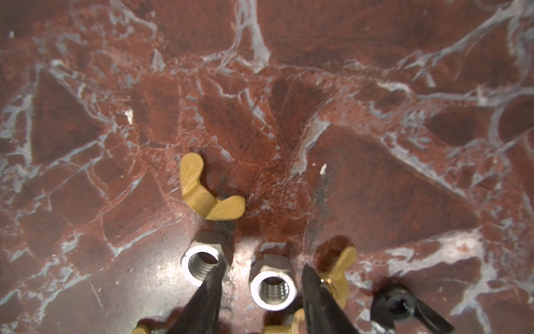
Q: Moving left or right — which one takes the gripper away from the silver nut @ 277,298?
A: Left.
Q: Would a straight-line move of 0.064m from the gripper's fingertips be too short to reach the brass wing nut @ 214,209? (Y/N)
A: N.
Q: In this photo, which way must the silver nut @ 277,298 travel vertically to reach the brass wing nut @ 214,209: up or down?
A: Up.
